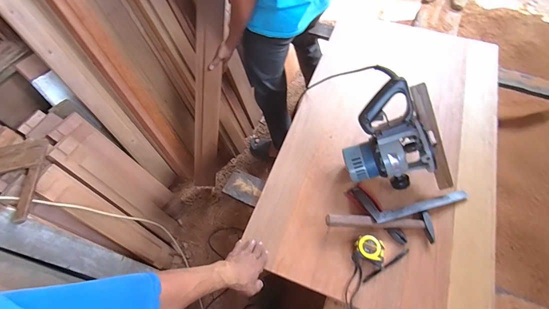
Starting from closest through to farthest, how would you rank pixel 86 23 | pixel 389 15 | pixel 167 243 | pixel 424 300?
pixel 424 300, pixel 86 23, pixel 167 243, pixel 389 15

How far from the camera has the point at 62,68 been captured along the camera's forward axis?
109.9 cm

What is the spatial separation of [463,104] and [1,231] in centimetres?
149.0

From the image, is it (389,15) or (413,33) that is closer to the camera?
(413,33)

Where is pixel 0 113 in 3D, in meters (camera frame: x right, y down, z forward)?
(-1.077, -0.160, 1.128)

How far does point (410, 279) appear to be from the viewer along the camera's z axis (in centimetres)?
70.8

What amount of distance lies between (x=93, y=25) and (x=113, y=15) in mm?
85

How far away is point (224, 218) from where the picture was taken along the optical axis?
58.71 inches

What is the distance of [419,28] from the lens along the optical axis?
1.229 meters

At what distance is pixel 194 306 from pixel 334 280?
771 millimetres

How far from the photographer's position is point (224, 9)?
1044 millimetres

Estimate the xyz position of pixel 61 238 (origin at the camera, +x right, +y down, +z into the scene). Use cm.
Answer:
(-71.5, 28.1, 96.5)

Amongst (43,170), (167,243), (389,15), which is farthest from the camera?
(389,15)

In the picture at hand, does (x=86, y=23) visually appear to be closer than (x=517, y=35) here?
Yes

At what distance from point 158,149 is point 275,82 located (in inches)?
27.16

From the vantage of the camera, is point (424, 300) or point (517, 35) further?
point (517, 35)

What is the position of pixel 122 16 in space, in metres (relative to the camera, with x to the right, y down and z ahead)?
(-0.609, -0.553, 1.148)

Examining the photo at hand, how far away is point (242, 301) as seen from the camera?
1226 millimetres

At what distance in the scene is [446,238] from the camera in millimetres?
753

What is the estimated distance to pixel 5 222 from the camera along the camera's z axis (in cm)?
84.7

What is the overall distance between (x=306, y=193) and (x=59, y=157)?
0.888 meters

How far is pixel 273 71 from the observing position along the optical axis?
1.211m

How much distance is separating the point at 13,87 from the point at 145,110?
493mm
